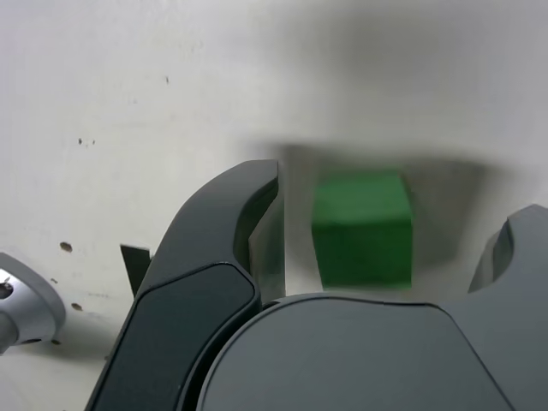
Which of the green cube at pixel (361, 229) and point (56, 167) is at the front, depth-wise?
=> the green cube at pixel (361, 229)
Which of point (20, 304) and point (482, 212) is at the front, depth-wise?
=> point (482, 212)
Which of point (89, 283) and point (157, 88) is at the front, depth-wise?
=> point (157, 88)
